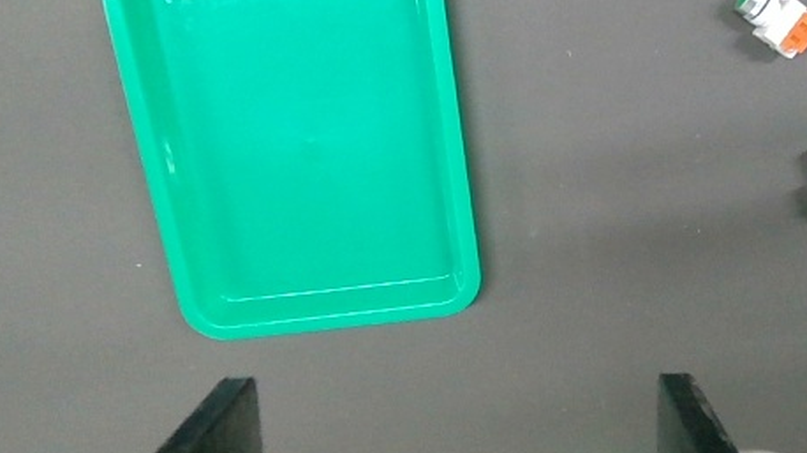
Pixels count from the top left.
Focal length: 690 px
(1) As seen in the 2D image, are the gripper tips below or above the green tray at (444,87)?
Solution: Below.
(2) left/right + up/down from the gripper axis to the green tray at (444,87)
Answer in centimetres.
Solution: Left: 3.8 cm / up: 8.8 cm.
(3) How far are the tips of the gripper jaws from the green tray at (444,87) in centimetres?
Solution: 40.4 cm.
